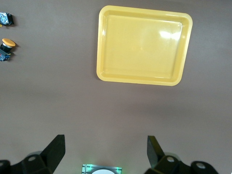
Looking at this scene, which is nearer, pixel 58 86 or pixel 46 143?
pixel 58 86

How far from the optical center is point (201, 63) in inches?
22.10

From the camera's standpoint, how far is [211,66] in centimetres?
56.5

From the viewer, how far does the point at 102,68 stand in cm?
55.3

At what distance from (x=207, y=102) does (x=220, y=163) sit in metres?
0.35

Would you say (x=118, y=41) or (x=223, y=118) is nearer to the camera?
(x=118, y=41)

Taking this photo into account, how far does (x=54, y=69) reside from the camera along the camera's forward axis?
1.814ft

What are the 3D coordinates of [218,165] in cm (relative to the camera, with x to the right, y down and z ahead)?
(51.0, 38.9, 69.8)

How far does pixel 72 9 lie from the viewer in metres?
0.50

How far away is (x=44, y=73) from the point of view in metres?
0.56

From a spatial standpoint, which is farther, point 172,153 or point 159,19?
point 172,153

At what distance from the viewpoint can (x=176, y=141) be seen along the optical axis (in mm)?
655

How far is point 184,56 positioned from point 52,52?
0.50 meters

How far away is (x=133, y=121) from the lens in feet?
2.04

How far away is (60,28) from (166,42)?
400 mm

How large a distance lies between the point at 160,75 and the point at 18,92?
0.59 metres

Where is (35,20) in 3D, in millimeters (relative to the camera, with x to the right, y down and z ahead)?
(-295, -243, 504)
